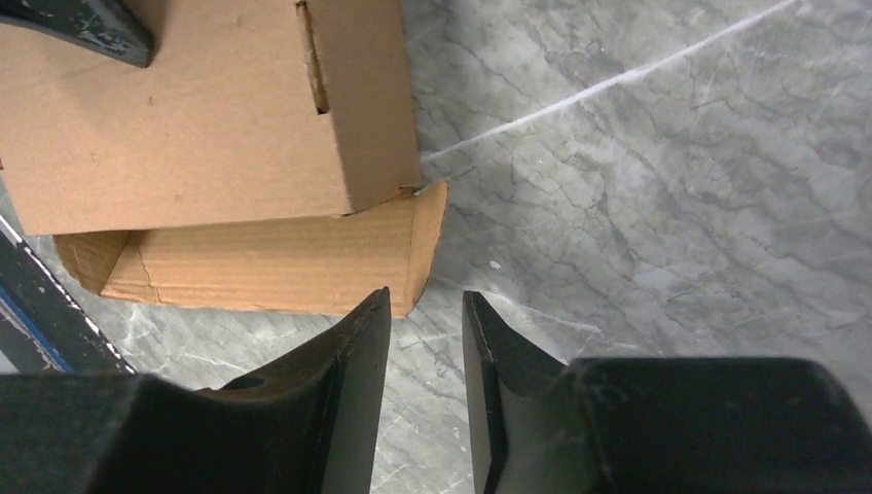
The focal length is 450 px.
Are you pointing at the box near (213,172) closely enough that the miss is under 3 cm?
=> No
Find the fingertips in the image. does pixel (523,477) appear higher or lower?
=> Lower
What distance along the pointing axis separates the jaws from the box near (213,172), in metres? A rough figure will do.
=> 0.03 m
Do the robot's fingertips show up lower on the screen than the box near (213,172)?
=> Yes
